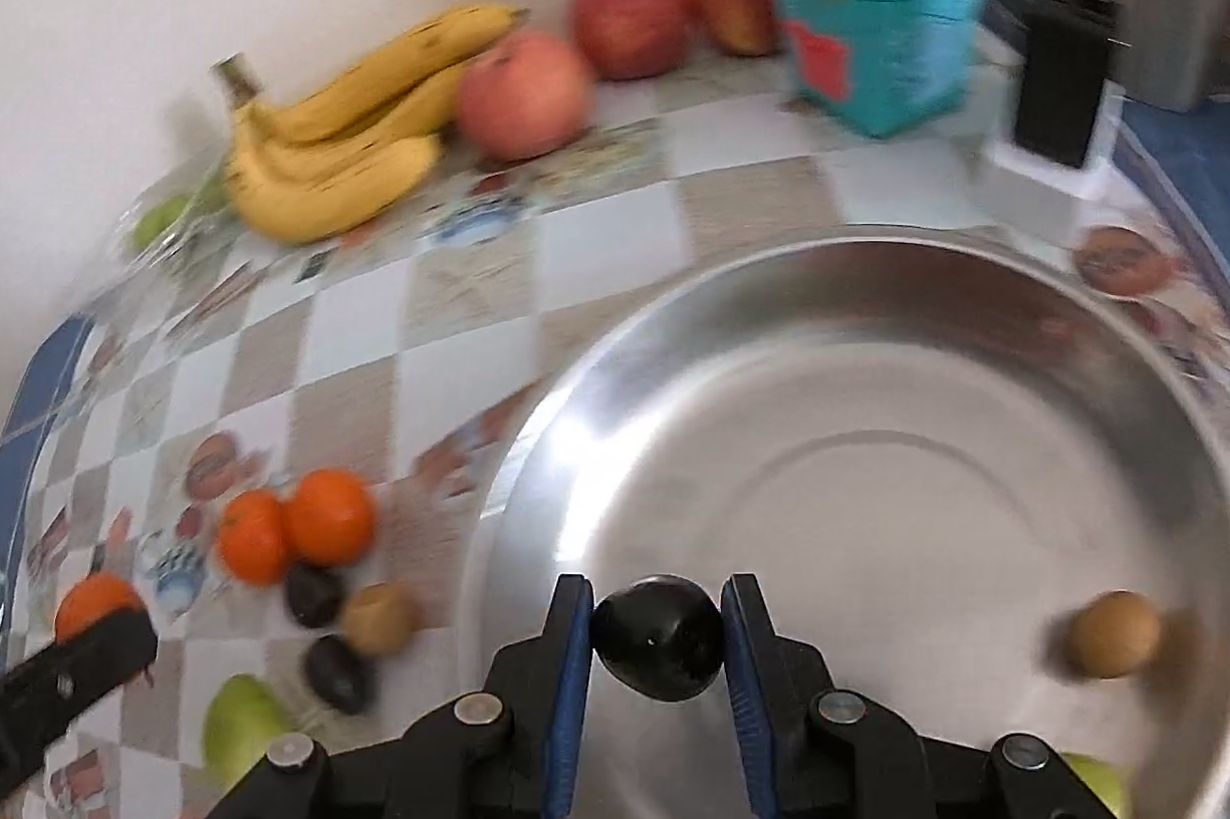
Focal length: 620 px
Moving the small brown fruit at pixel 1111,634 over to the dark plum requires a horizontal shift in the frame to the left.
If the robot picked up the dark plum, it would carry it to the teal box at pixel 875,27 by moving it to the right in the frame.
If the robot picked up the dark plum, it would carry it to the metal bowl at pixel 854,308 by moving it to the right in the frame.
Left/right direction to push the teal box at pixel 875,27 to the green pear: left.
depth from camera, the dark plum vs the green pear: closer
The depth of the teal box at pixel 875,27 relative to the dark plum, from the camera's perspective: farther.
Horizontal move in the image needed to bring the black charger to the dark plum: left.
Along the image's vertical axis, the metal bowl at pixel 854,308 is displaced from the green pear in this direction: up.
